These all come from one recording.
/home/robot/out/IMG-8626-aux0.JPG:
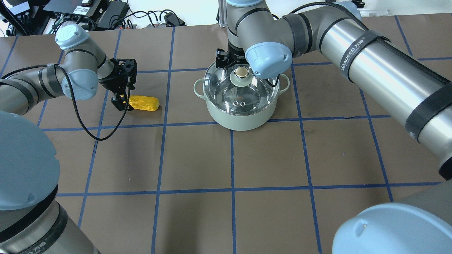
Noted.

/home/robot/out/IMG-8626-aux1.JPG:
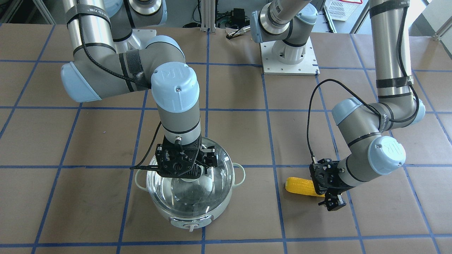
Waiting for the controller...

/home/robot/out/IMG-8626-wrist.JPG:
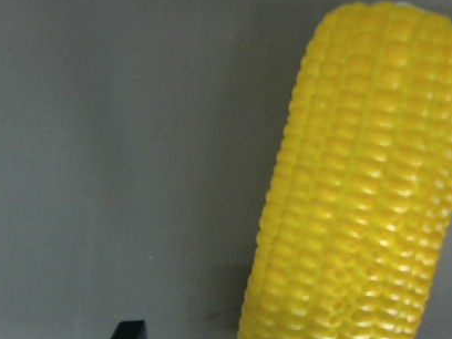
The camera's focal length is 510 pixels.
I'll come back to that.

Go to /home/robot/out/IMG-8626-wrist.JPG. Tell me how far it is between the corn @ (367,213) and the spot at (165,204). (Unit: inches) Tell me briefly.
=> It's about 2.8 in.
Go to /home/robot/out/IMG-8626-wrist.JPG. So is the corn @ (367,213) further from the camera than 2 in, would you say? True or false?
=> True
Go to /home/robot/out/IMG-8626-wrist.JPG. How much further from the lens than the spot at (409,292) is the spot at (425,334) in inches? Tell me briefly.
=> I'd say 1.7 in.
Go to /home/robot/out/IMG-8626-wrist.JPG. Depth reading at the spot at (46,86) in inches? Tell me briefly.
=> Depth: 6.6 in.
